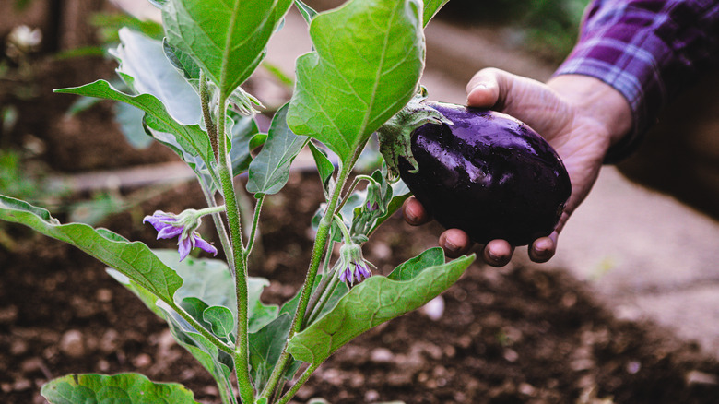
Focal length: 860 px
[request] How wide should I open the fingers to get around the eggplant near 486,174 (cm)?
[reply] About 9 cm, judging by the image.
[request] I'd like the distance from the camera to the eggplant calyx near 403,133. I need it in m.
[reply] I'd say 0.59 m.
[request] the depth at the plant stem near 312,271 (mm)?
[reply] It's roughly 595 mm from the lens.
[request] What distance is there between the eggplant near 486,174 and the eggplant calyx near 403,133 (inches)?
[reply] ~3 in
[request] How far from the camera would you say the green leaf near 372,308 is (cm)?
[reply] The green leaf near 372,308 sits about 54 cm away.
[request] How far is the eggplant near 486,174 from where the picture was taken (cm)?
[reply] 62 cm from the camera.
